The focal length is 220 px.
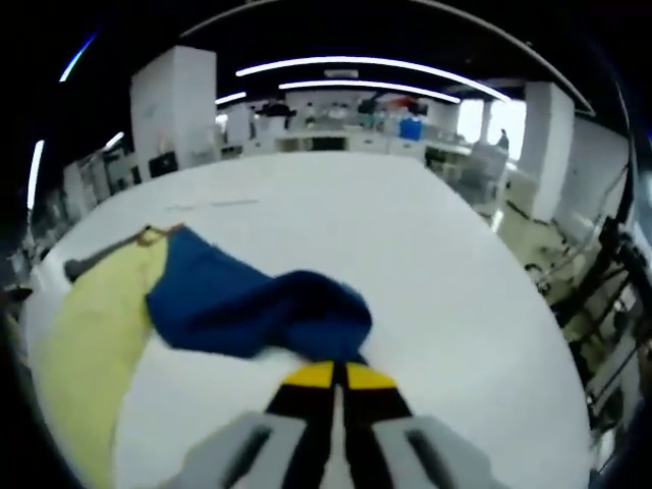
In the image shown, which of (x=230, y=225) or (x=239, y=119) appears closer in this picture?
(x=230, y=225)

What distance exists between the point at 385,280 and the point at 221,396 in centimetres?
17.2

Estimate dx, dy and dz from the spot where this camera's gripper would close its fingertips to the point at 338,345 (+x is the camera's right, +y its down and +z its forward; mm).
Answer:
(-8, -2, 4)

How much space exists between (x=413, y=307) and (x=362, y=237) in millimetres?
110

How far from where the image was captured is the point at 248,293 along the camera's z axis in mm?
161

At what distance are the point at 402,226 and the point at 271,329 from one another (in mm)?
209

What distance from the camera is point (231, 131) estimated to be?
1900mm

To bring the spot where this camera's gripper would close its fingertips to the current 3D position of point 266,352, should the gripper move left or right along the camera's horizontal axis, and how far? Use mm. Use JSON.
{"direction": "left", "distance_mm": 62}

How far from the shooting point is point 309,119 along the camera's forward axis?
399.4cm

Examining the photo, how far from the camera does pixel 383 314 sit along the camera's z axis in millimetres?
170

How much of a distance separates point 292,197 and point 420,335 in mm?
296

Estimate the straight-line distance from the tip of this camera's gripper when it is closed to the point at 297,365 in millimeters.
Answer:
42

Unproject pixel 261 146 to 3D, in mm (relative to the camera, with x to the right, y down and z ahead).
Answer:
(-794, -1277, 1981)

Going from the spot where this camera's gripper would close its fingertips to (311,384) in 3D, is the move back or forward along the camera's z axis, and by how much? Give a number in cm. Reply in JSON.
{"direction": "back", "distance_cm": 4.4}

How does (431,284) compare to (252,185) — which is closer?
(431,284)

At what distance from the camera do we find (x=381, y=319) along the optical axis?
167mm

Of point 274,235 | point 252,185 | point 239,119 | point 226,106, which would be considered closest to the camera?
point 274,235

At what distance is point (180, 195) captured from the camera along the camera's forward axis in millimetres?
430

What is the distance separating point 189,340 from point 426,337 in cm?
19.3

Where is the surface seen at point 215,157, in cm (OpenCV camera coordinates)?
(-166.4, -148.8, 239.6)

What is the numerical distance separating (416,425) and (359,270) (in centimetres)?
16.5

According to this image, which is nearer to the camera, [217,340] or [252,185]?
[217,340]

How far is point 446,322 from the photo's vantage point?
6.28 inches

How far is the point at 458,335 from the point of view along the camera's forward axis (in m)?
0.148

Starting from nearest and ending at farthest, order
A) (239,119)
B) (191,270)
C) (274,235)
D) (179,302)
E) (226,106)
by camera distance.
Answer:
(179,302), (191,270), (274,235), (239,119), (226,106)

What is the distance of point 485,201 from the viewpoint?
154.7cm

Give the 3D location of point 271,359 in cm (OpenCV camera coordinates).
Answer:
(-4.6, 7.0, 14.1)
